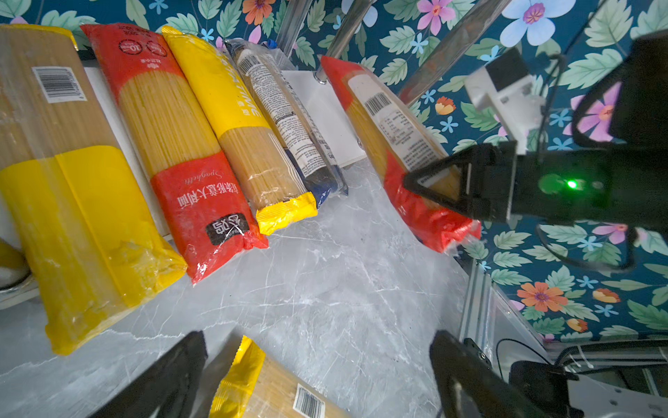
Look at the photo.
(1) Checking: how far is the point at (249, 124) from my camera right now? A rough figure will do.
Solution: Close to 0.29 m.
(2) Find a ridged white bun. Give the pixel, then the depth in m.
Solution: There isn't a ridged white bun in this view.
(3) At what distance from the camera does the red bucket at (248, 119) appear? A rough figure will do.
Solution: There isn't a red bucket in this view.
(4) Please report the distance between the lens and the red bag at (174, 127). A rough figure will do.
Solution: Depth: 0.24 m.
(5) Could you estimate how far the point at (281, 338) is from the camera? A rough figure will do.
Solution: Estimated at 0.30 m.
